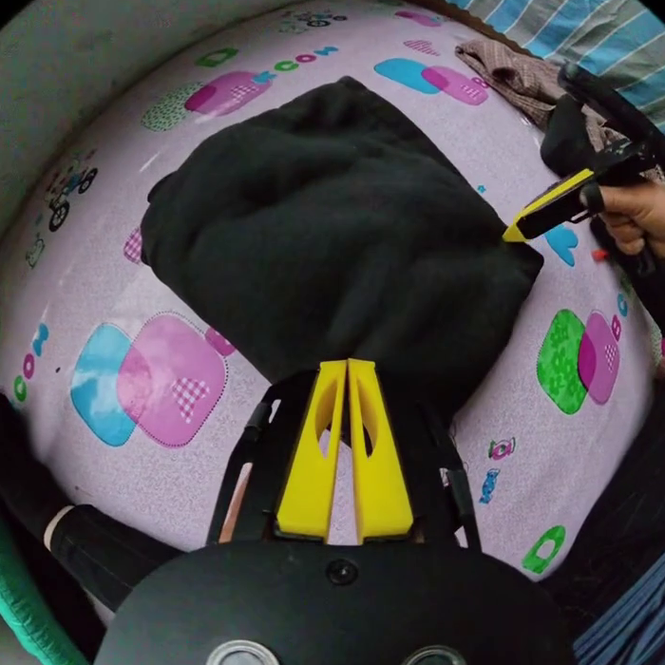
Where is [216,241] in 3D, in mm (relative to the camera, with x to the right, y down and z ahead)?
(-89, -72, 191)

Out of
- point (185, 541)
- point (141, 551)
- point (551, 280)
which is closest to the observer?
point (141, 551)

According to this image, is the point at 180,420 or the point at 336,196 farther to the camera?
the point at 180,420

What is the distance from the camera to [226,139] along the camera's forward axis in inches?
7.64

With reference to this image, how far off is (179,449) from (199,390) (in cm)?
7.5

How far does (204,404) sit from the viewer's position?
26.1 centimetres

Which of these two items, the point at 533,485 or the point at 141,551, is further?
the point at 533,485

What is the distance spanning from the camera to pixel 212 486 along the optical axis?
24.8 cm

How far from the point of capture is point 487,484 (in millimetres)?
262

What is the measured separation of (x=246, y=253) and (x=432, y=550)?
19.8 cm

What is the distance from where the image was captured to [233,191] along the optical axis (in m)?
0.194

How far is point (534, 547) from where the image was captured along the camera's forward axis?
0.248 metres

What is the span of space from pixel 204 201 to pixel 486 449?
38.7 centimetres

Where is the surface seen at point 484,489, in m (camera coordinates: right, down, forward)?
(0.191, 0.189, 0.261)

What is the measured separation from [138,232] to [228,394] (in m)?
0.250

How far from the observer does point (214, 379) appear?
10.44 inches

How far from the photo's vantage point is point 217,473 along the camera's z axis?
25.1 cm

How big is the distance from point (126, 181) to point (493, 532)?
0.725 meters

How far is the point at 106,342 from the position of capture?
0.264 m

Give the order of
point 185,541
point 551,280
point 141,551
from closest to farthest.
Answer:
point 141,551, point 185,541, point 551,280

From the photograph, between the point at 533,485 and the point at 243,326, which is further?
the point at 533,485

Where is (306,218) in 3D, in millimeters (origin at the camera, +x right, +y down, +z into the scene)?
(-19, -85, 192)

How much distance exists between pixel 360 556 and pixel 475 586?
0.028 metres
